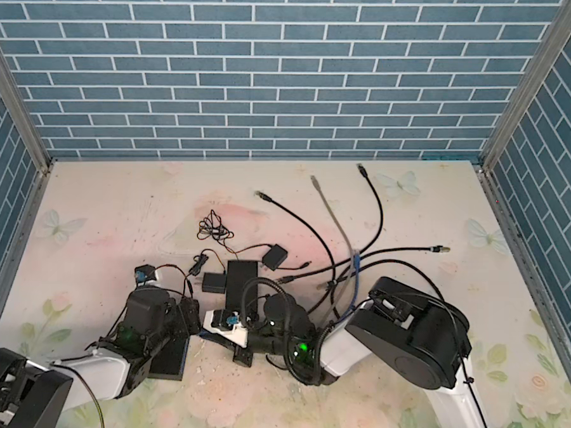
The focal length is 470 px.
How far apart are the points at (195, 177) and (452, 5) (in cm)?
69.8
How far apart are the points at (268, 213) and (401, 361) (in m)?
0.614
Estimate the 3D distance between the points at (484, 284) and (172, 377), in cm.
68.6
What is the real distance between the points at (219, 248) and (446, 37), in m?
0.676
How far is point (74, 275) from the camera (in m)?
1.024
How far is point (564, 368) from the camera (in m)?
0.902
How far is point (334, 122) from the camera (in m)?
1.184
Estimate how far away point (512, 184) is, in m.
1.185
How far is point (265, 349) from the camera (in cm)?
83.0
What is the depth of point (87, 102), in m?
1.135
